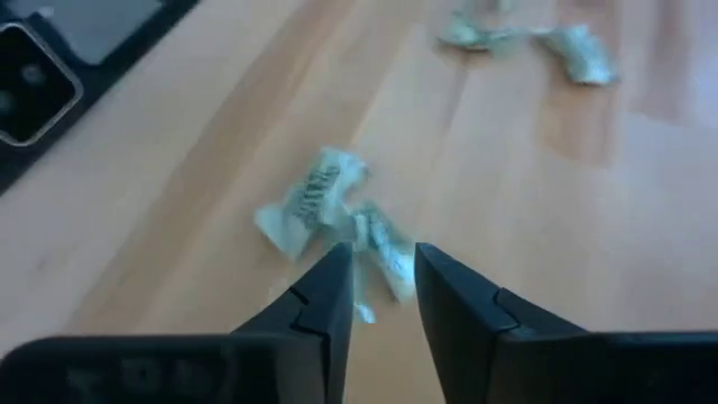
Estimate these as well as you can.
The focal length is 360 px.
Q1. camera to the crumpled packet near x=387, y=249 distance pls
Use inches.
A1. 5.8 inches

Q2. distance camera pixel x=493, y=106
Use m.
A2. 0.212 meters

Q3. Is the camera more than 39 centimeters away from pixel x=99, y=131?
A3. nope

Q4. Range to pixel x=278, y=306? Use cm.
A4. 6.7 centimeters

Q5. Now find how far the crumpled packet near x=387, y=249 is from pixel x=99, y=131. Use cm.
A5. 16.3 centimeters

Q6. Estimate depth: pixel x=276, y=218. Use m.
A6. 0.164 meters

